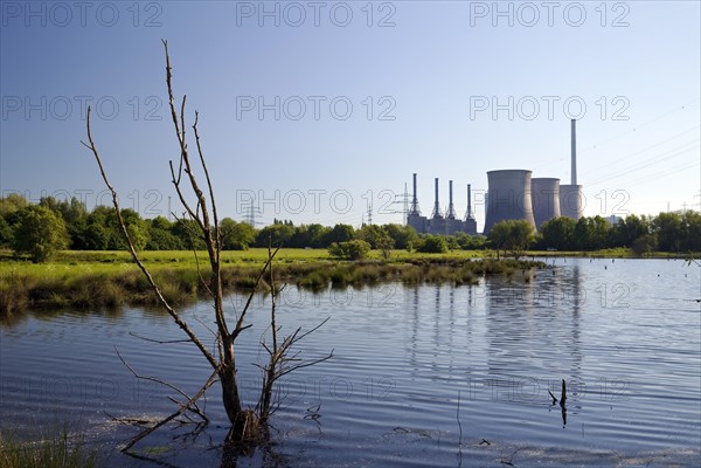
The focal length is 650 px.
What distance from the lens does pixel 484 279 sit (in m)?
41.8

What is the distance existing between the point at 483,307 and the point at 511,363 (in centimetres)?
1131

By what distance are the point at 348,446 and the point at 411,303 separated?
18.0m

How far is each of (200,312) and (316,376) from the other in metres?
10.4

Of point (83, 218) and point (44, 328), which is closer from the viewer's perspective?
point (44, 328)

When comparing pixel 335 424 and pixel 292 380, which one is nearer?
pixel 335 424

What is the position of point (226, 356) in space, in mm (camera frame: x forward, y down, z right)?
(6668, 1253, -1277)

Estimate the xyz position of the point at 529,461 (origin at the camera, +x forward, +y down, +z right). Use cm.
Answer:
(675, 236, 186)

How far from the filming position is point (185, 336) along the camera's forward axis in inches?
627

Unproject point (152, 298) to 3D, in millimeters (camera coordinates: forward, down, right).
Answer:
(23750, 2371, -7240)

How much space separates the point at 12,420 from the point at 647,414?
819cm

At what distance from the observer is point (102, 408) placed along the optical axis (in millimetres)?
8711

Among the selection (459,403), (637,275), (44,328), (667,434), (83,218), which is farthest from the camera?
(83,218)

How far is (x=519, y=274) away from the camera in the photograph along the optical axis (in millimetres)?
48562

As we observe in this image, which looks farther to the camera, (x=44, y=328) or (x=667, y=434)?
(x=44, y=328)

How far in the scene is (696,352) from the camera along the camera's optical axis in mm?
14289

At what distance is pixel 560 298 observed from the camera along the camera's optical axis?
1100 inches

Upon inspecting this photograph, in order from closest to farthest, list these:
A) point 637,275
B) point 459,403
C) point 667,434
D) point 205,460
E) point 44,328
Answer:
point 205,460 < point 667,434 < point 459,403 < point 44,328 < point 637,275

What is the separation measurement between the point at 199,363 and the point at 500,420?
609 centimetres

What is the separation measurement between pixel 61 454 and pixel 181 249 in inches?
2632

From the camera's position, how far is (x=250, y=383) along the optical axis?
10516mm

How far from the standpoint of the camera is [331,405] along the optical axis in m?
9.11

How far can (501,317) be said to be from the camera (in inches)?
819
